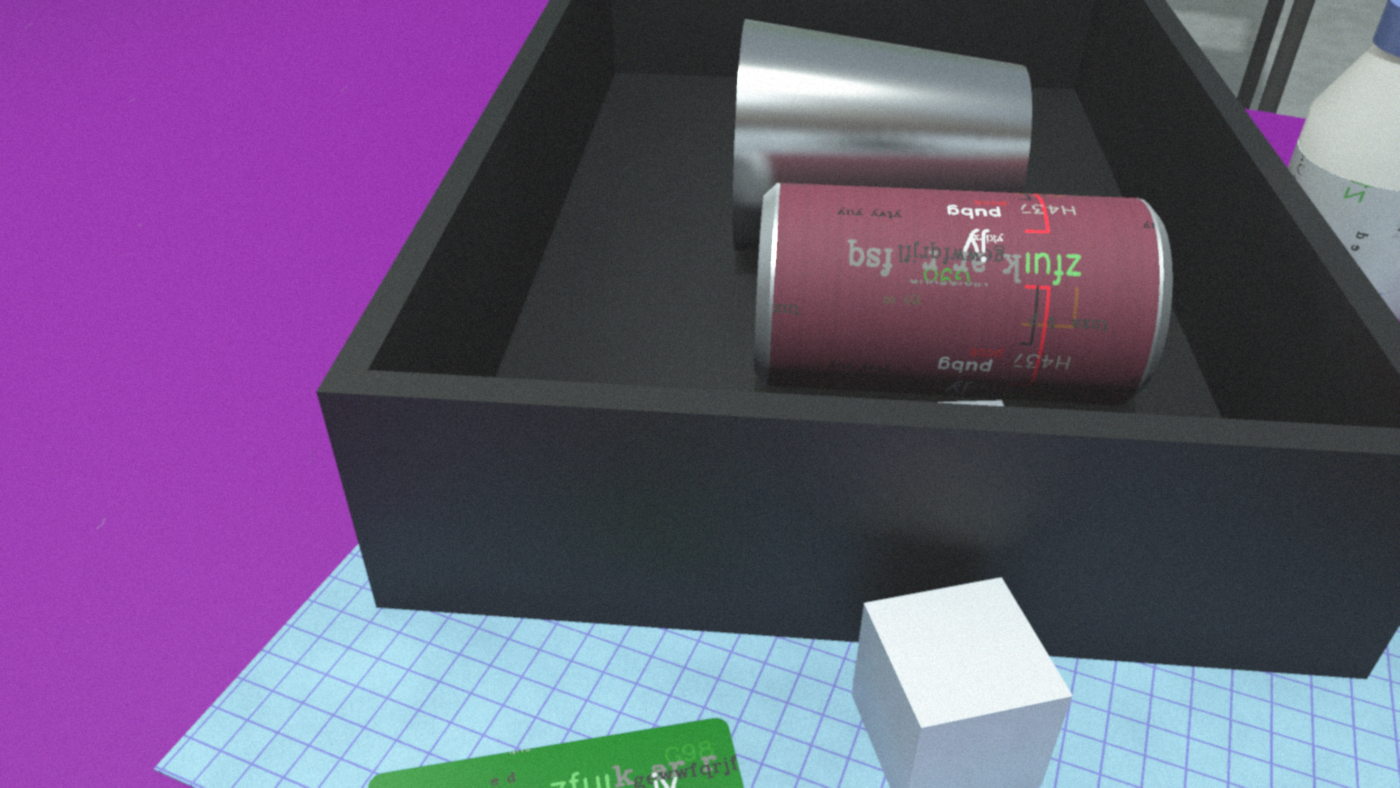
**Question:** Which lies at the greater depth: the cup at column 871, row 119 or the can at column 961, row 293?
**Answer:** That would be the cup.

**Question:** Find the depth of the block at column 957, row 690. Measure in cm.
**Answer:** 23.4 centimeters from the camera.

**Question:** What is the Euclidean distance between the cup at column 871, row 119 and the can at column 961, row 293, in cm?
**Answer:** The distance is about 9.1 centimeters.

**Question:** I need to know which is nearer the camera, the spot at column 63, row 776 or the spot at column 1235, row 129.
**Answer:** The spot at column 63, row 776 is closer.

